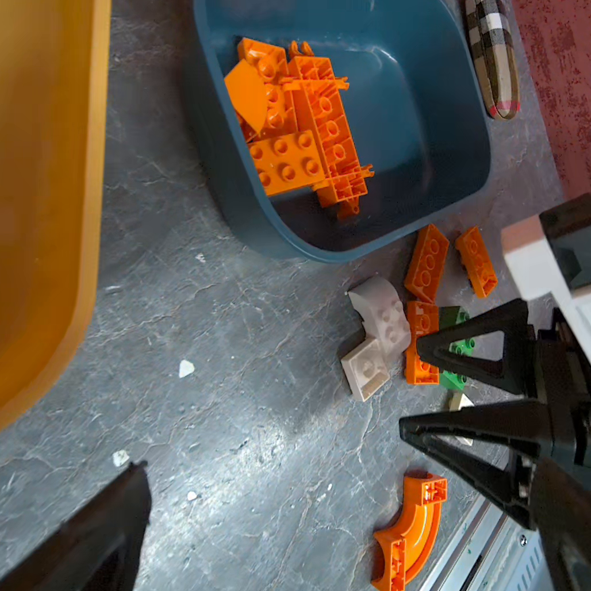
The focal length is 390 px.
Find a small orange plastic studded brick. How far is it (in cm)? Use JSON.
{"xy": [427, 263], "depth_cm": 35.2}
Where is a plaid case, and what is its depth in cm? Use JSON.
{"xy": [484, 12], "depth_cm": 43.9}
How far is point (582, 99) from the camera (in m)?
0.61
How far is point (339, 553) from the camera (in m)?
0.27
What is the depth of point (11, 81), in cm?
17.8
